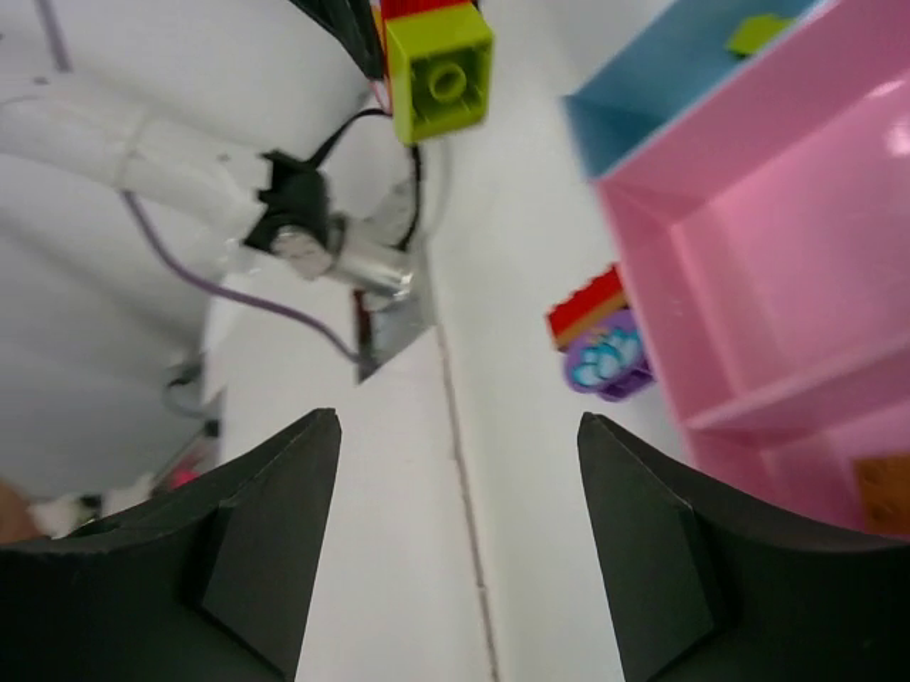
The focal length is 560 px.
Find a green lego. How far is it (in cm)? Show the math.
Pixel: (441, 49)
Edges: (389, 78), (491, 68)
Span in pixels = sqrt((491 - 389)^2 + (78 - 68)^2) = 102 px
Actual span: about 3.5 cm
Depth = focal length * actual span / span in pixels = 560 * 3.5 / 102 = 19.2 cm
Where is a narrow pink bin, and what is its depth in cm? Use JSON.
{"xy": [762, 213], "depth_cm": 30.8}
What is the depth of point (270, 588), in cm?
10.0
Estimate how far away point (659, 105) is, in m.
0.36
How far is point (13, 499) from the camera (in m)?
0.74
